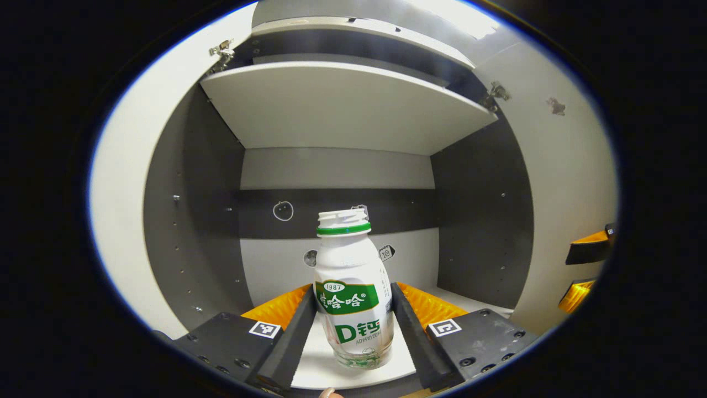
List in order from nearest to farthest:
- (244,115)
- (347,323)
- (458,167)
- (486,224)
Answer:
(347,323) < (244,115) < (486,224) < (458,167)

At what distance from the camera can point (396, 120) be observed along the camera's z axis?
29.2 centimetres

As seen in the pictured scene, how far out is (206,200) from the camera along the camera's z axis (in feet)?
0.615

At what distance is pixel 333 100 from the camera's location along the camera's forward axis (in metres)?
0.230

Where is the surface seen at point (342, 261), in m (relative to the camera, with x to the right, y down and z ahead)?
(-0.007, 0.044, 0.105)

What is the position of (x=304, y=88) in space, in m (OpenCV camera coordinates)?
(-0.067, -0.176, 0.193)

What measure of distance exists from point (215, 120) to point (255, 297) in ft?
1.346

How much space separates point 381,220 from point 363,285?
0.307 metres

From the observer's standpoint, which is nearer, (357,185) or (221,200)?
(221,200)

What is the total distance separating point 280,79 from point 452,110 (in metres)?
0.284

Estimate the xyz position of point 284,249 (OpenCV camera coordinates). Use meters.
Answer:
(-0.144, 0.116, 0.341)

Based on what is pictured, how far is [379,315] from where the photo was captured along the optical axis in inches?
4.02

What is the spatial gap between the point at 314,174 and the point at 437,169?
0.335 metres

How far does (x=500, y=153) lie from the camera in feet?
0.808

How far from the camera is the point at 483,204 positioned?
12.03 inches

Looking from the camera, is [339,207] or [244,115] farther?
[339,207]

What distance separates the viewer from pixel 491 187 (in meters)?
0.281

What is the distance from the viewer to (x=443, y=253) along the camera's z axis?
0.423m

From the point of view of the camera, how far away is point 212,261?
18.3cm

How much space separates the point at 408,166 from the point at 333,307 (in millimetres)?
425

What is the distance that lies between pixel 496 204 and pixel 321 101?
1.257ft

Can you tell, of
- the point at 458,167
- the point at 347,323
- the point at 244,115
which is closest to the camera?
the point at 347,323

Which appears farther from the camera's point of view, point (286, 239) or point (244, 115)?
point (286, 239)
